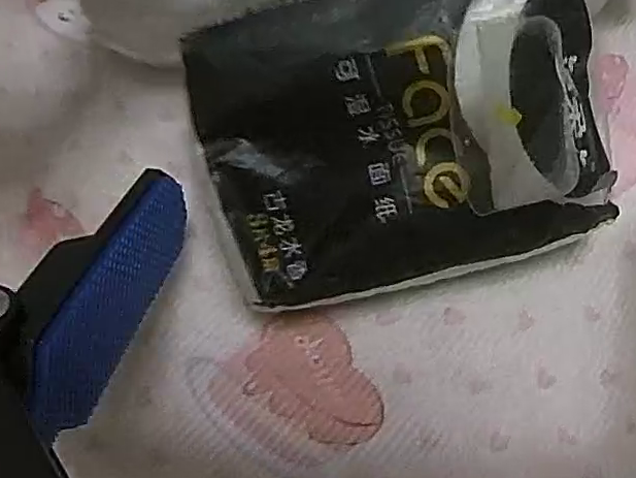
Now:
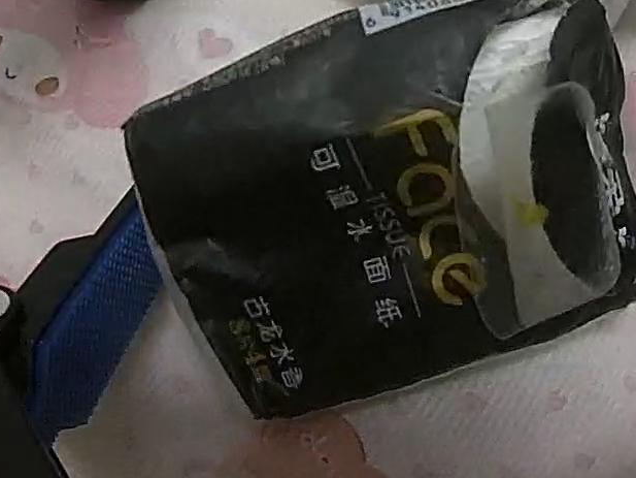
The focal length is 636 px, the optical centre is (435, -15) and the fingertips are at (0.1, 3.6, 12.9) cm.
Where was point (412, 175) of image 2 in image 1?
[415, 89]
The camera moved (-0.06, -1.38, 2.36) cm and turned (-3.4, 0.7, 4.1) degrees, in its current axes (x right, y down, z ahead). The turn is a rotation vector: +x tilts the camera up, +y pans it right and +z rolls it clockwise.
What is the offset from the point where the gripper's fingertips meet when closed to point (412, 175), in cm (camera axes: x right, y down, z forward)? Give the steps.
Same point in image 1: (415, 89)
Lens distortion: small
Without the rotation = (415, 89) rotated by (3.4, -0.7, -4.1) degrees = (414, 52)
Shift in y = 52 - 175 = -123 px
Pixels from centre = 52 - (-15) = 67 px
Depth = (focal length × move down - pixels from centre × move ahead) / shift = (636 × (-1.38) - 67 × 2.36) / (-123) = (-877.68 - 158.12) / (-123) = -1035.8 / (-123) = 8.4 cm
Right of the camera = (x - centre x) × depth / focal length = (412 - 435) × 8.4 / 636 = -0.3 cm
Down from the camera = (y - centre y) × depth / focal length = (175 - (-15)) × 8.4 / 636 = 2.5 cm
From the fingertips = (right, down, depth) - fingertips = (-0.3, 2.5, 8.4) - (0.1, 3.6, 12.9) = (-0.4, -1.1, -4.5) cm
Would the fingertips close on that exact spot? no
